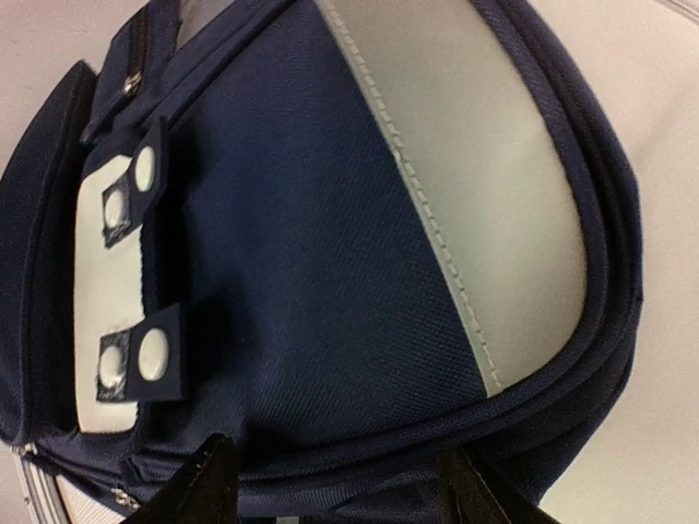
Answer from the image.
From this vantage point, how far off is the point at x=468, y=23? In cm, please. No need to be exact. ~10 cm
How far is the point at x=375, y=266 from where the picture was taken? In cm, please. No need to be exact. ~9 cm
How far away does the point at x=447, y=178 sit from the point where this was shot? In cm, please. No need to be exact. ~9 cm
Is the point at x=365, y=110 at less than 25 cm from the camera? yes
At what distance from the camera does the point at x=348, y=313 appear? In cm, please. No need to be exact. ~10 cm
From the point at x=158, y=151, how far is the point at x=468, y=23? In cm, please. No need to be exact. ~11 cm
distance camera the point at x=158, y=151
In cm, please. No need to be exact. ~11 cm
